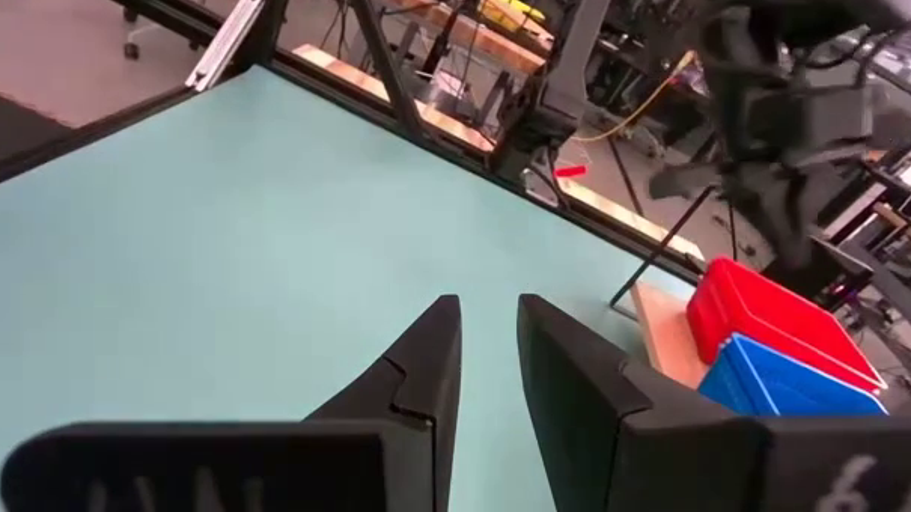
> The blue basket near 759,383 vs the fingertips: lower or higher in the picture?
lower
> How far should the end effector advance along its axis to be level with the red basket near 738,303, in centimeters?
31
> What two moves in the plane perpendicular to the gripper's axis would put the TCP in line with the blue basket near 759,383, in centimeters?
right: 21; down: 16
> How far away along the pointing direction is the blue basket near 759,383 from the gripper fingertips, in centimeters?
19
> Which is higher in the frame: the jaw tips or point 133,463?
the jaw tips
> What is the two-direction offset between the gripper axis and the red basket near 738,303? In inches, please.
right: 10; down: 6
